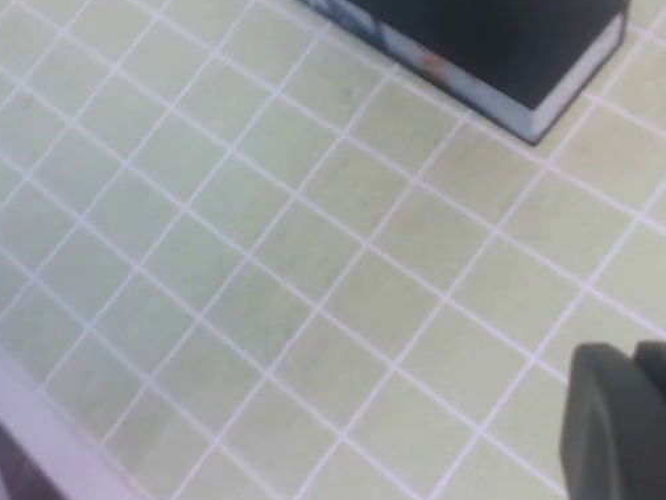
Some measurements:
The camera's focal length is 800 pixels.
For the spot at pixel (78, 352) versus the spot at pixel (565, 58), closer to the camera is the spot at pixel (565, 58).
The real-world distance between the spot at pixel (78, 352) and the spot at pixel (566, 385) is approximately 25.6 cm.
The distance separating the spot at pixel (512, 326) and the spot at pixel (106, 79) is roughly 28.9 cm.
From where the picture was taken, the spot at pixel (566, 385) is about 35.9 cm away.
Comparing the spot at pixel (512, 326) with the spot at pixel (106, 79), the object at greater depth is the spot at pixel (106, 79).
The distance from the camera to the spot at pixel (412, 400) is 37.7 cm.
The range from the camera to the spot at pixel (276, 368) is 40.3 cm.
